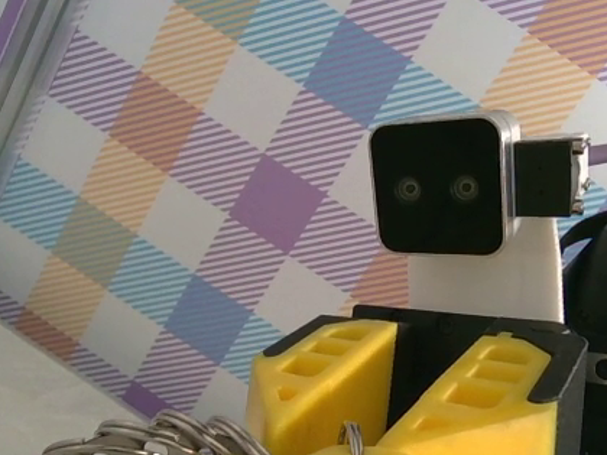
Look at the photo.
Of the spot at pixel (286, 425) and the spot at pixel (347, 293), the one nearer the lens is the spot at pixel (286, 425).
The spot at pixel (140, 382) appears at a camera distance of 76.1 cm.
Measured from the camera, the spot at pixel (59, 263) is 76.2 cm away.
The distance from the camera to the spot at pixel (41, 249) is 76.4 cm.
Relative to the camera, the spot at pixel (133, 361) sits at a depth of 75.9 cm.
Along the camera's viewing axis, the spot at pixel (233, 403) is 73.6 cm out.
